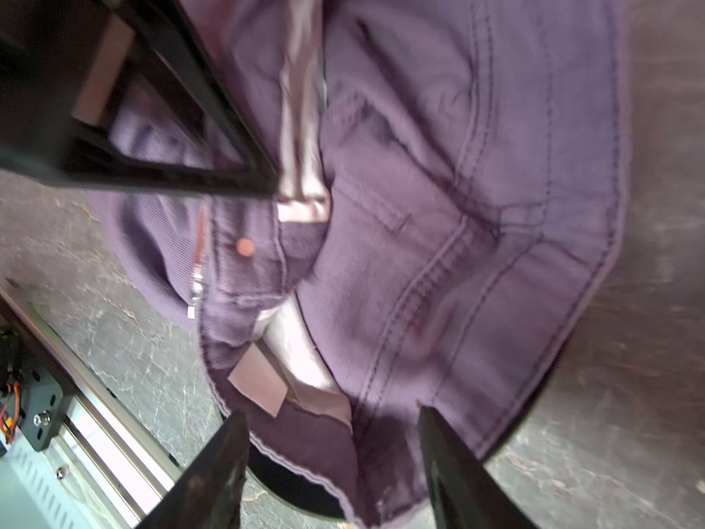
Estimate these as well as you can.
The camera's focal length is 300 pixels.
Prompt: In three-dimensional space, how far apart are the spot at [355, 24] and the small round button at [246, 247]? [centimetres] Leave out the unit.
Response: 12.5

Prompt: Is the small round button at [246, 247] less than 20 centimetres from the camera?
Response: yes

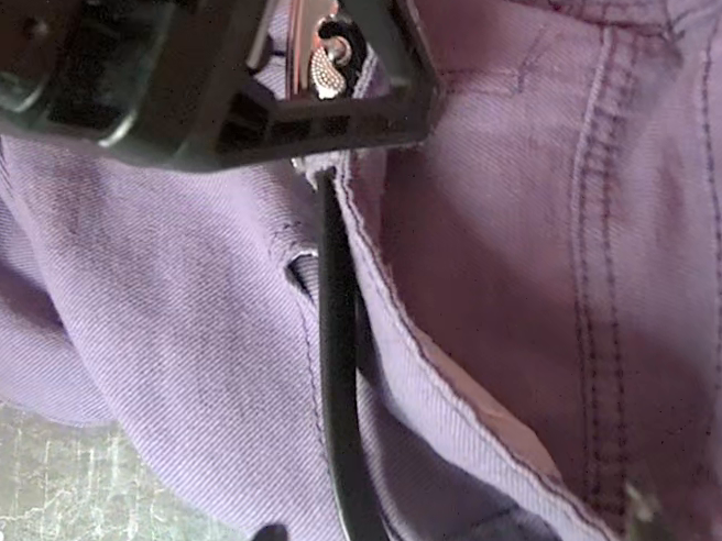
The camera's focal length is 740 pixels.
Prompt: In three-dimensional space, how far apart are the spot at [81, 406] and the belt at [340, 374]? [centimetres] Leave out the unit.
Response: 15.6

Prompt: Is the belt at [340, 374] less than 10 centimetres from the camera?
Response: no

